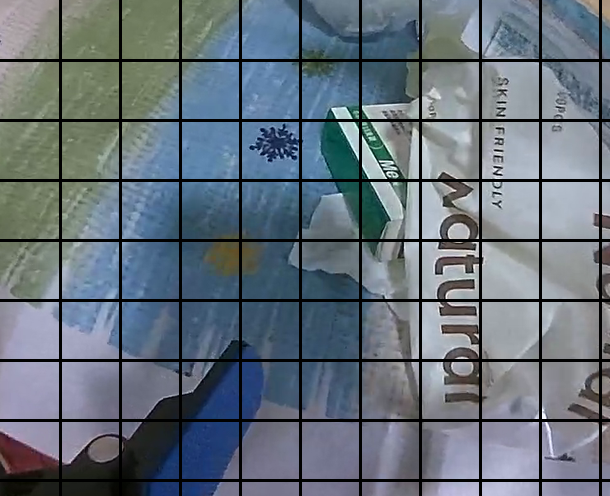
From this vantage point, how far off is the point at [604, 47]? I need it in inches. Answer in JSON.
{"value_in": 6.6}
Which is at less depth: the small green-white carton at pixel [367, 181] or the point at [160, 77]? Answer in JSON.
{"value": "small green-white carton at pixel [367, 181]"}
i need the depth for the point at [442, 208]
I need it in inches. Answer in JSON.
{"value_in": 6.4}
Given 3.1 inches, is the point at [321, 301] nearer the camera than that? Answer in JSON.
{"value": false}
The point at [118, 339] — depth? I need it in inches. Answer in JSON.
{"value_in": 7.0}
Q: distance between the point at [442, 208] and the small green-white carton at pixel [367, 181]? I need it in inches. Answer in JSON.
{"value_in": 1.5}
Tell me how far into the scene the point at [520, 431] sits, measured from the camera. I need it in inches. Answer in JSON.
{"value_in": 6.5}
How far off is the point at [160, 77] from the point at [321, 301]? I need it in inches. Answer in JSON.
{"value_in": 5.5}
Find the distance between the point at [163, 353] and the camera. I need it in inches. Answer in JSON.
{"value_in": 7.1}
